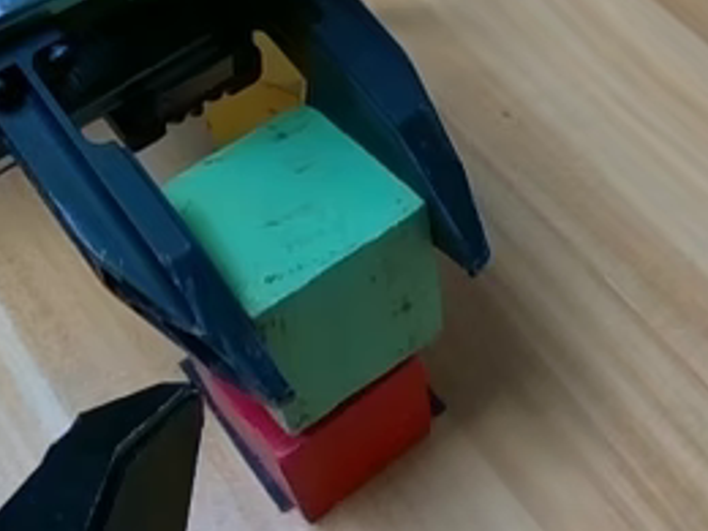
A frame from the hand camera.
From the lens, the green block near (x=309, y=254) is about 20.1 cm away.
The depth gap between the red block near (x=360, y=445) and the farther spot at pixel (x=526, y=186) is 6.2 cm.
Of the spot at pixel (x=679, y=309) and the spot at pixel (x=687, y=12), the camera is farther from the spot at pixel (x=687, y=12).
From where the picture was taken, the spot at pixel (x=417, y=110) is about 21.0 cm away.
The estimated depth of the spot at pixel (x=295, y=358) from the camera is 20.9 cm.
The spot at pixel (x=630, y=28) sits 34.5 cm from the camera.
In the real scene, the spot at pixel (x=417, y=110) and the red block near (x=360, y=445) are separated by 8.3 cm, point to point.
